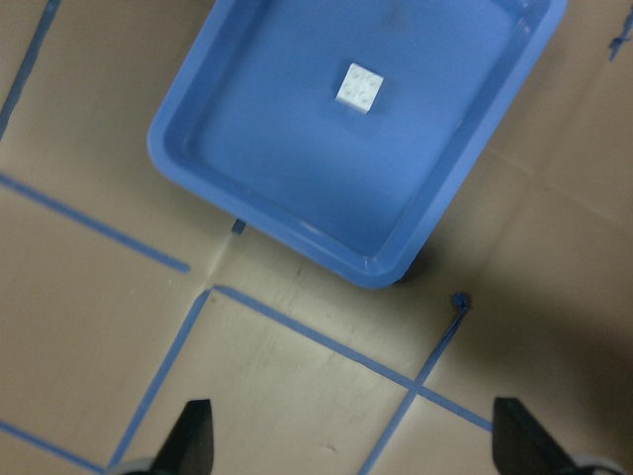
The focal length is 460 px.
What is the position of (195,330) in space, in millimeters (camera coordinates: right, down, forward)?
(-125, 92, 464)

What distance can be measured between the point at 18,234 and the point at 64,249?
1.82 inches

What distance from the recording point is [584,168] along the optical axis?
453 millimetres

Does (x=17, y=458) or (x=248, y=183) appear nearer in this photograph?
(x=248, y=183)

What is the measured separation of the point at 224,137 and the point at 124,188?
0.109 metres

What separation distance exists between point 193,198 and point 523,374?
1.264 feet

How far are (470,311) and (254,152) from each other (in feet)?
0.883

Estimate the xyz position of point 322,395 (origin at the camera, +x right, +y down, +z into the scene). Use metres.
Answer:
(0.004, 0.163, 0.479)

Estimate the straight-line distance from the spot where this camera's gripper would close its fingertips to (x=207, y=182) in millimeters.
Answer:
296

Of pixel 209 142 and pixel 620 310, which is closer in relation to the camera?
pixel 209 142

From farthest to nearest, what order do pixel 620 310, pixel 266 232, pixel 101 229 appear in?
pixel 620 310 → pixel 101 229 → pixel 266 232

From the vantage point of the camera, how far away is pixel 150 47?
0.423 m

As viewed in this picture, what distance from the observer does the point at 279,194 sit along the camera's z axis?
445 millimetres

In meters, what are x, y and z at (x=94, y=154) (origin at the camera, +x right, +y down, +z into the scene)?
(-0.213, -0.080, 0.436)

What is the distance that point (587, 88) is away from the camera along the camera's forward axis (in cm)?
44.2

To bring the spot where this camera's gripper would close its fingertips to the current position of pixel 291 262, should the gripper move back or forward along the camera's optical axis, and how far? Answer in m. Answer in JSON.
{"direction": "forward", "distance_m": 0.297}

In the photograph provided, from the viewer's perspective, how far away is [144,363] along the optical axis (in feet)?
1.536

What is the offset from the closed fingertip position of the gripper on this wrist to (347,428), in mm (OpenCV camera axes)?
(18, 143, 325)

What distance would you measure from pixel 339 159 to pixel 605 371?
1.183 feet

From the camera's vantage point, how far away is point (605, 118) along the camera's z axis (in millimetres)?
447

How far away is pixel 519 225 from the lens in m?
0.459

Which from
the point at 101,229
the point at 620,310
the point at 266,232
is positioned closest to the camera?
the point at 266,232

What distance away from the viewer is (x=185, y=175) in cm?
40.9

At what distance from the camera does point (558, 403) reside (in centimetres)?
48.9

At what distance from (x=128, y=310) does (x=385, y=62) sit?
34.8 cm

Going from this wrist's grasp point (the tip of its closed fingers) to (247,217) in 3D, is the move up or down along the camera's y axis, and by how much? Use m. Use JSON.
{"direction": "up", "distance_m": 0.078}

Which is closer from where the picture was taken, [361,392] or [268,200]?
[268,200]
